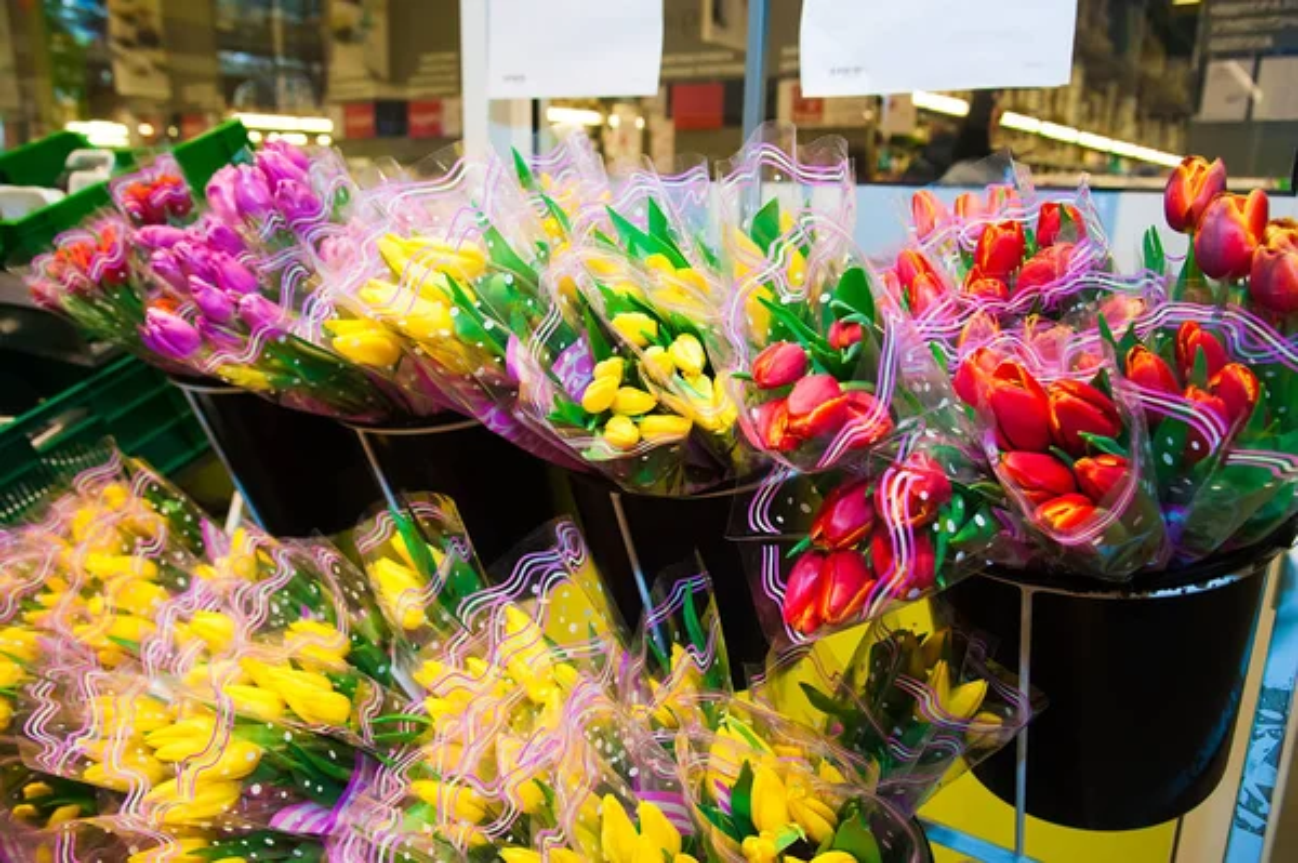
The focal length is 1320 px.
the red tulip near (1229, 234) len: 2.7 inches.
gripper opening for the red tulip near (1229, 234): 1.7 inches.
the black plastic bucket near (1126, 684) - width: 11.8 inches.
the black plastic bucket near (1126, 684) observed depth: 38.8 inches.
